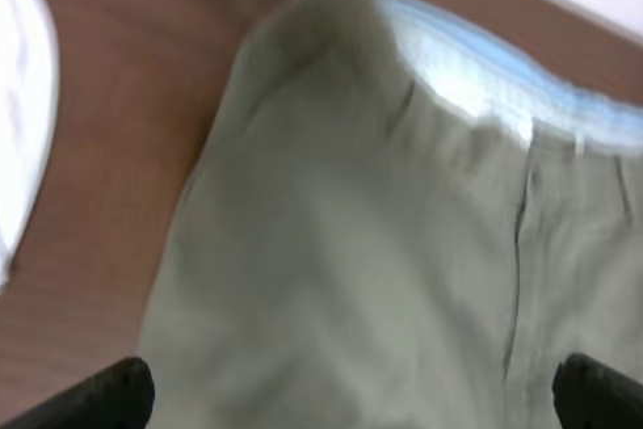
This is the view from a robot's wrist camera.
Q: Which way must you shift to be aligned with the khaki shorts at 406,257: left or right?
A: Hmm, right.
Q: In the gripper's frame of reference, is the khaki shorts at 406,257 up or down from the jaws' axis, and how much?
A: It's 0.065 m down.
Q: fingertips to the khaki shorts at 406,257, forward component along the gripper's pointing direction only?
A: Approximately 0.165 m.
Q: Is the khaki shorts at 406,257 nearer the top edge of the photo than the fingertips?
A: Yes.
